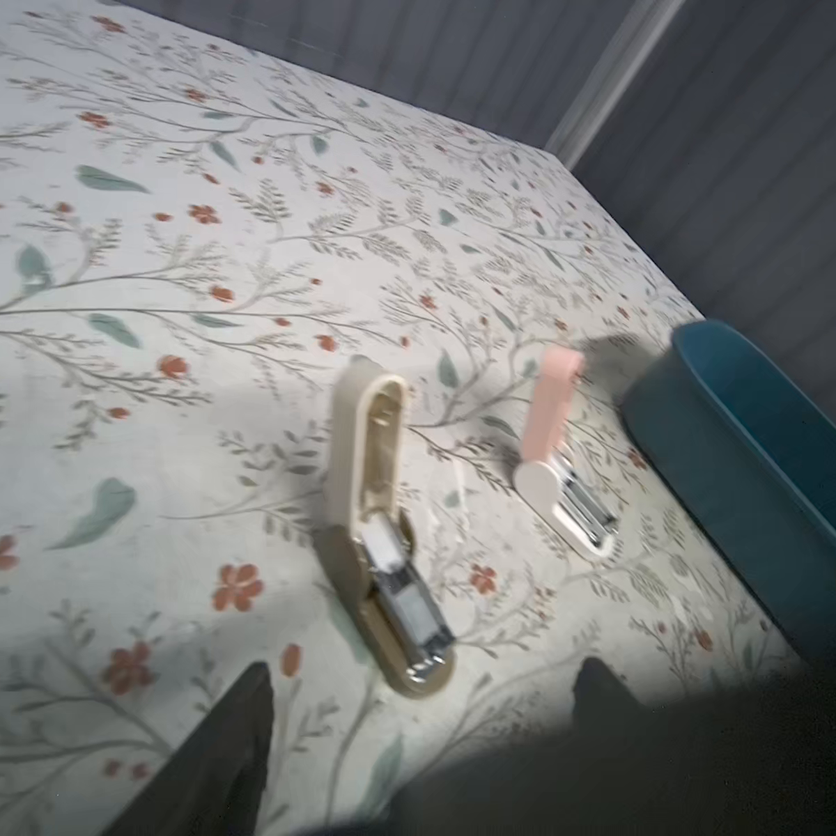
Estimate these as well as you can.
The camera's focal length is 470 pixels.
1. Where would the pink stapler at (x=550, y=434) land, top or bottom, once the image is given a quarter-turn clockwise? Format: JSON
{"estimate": "bottom"}
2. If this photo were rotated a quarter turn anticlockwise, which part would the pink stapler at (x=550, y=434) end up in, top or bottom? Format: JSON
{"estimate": "top"}
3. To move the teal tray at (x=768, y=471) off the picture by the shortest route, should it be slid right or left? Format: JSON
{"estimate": "right"}
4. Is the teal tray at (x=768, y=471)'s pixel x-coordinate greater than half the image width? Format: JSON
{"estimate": "yes"}
